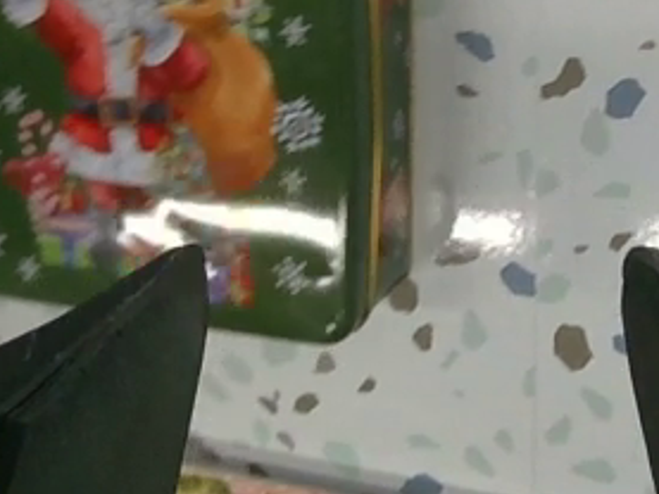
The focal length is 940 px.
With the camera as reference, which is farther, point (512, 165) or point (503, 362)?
point (503, 362)

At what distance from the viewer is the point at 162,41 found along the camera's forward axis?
1.039ft

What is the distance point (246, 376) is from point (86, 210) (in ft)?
0.391

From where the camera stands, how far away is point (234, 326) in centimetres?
34.4

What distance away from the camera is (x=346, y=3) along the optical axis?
29.0cm

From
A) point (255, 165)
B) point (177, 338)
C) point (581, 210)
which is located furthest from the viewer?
point (581, 210)

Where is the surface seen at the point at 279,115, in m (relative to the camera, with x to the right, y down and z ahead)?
(-0.016, -0.044, 0.309)

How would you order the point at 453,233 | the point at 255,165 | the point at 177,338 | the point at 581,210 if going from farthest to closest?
1. the point at 453,233
2. the point at 581,210
3. the point at 255,165
4. the point at 177,338

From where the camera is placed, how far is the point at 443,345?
1.254ft

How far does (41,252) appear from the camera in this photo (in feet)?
1.196

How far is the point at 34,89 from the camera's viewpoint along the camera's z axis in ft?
1.123

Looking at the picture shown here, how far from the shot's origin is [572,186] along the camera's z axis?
0.338 meters

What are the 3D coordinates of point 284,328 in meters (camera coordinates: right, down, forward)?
(-0.015, 0.028, 0.335)

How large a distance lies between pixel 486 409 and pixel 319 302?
3.90 inches

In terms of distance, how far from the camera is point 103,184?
1.126ft

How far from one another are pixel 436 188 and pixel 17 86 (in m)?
0.159

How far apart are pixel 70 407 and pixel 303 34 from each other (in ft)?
0.716

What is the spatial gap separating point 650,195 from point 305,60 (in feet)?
0.434

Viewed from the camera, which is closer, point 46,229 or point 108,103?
point 108,103

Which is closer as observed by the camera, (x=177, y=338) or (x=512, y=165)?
(x=177, y=338)

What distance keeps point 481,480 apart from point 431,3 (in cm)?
19.7

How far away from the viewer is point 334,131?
0.998 ft

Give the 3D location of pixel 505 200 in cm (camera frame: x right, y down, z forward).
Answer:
(6.7, -1.8, 35.1)
